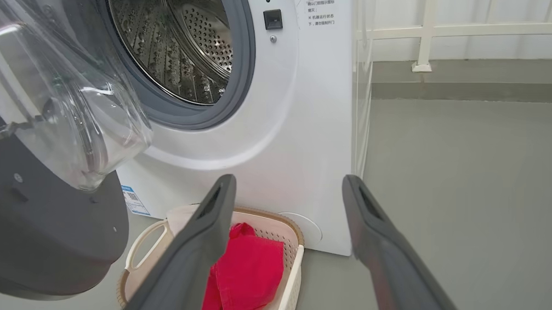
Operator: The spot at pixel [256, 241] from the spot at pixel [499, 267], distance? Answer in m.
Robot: About 0.48 m apart.
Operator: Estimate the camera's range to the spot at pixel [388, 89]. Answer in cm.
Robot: Maybe 114 cm.
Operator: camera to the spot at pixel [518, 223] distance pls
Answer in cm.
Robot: 58 cm, roughly.
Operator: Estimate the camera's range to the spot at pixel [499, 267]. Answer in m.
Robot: I'd say 0.51 m.
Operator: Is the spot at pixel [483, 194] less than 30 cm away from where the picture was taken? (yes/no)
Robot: no
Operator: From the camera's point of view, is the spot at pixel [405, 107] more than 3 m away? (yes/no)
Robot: no
